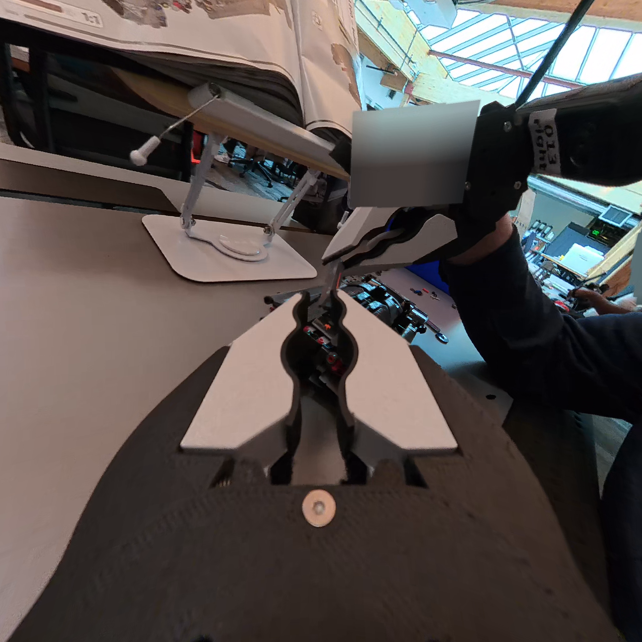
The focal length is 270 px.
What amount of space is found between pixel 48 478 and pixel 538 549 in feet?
0.662

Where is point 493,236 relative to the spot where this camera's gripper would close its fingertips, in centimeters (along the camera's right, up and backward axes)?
(17.9, 7.2, -12.8)

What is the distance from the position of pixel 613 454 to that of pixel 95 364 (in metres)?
0.586

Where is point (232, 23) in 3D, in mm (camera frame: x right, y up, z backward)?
(-72, 244, -221)

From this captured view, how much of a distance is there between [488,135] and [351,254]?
120 millimetres

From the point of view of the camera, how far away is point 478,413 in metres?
0.071

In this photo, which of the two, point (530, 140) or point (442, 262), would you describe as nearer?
point (530, 140)

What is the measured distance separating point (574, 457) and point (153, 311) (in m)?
0.477

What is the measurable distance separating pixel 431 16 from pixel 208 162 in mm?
5111

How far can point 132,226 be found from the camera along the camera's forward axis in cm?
34.7

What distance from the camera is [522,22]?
4.321 meters

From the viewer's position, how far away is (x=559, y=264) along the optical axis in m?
4.966

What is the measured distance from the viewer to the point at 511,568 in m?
0.042

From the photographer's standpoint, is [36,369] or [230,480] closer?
[230,480]

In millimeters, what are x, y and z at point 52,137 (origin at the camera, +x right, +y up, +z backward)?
(-860, 589, -865)

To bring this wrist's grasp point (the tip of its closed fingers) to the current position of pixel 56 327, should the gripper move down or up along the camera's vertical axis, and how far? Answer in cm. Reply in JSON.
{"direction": "down", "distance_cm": 2.0}

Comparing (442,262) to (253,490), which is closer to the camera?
(253,490)

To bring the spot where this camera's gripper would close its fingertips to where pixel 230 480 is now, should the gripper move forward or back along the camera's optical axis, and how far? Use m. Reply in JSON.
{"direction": "back", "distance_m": 0.091}

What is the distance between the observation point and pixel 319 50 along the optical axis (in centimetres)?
31.7

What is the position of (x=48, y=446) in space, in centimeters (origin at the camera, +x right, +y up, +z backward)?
(-14.8, -6.8, -14.6)

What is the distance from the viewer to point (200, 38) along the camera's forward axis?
0.206 m

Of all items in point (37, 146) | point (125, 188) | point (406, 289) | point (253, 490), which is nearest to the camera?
point (253, 490)

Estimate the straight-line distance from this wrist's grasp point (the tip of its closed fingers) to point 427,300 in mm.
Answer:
493

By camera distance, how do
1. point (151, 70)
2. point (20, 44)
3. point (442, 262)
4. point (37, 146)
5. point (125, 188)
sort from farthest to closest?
point (37, 146) → point (125, 188) → point (442, 262) → point (151, 70) → point (20, 44)

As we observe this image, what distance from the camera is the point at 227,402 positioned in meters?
0.074

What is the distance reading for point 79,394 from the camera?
172 millimetres

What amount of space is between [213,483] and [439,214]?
0.211 metres
